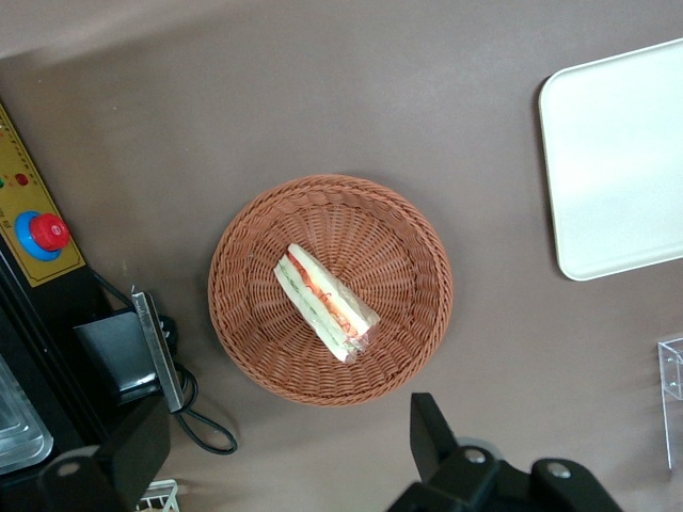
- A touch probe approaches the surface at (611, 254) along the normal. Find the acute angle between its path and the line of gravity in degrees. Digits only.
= 1
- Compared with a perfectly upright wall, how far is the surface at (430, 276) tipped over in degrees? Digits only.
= 24
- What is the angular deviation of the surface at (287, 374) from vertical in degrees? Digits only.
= 36
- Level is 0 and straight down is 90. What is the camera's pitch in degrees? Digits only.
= 76
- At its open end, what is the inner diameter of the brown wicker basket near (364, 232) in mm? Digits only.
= 273
